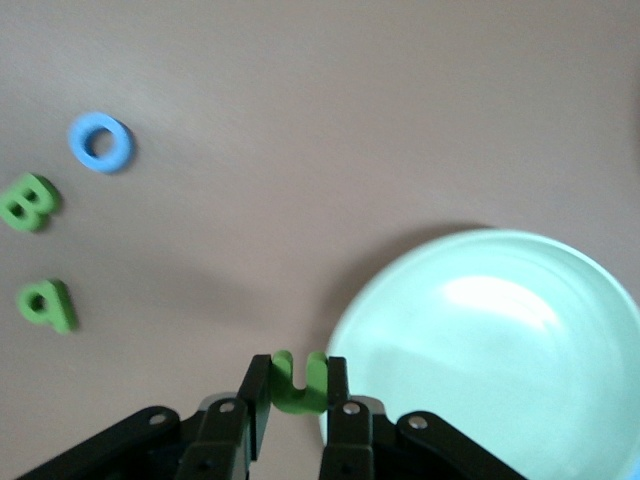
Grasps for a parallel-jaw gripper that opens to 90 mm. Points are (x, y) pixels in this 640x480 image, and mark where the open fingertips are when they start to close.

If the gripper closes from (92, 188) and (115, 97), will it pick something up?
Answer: Yes

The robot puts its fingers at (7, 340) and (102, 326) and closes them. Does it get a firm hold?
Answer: No

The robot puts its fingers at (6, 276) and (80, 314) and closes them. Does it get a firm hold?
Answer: No

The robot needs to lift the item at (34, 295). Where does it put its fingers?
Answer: [[12, 319], [86, 297]]

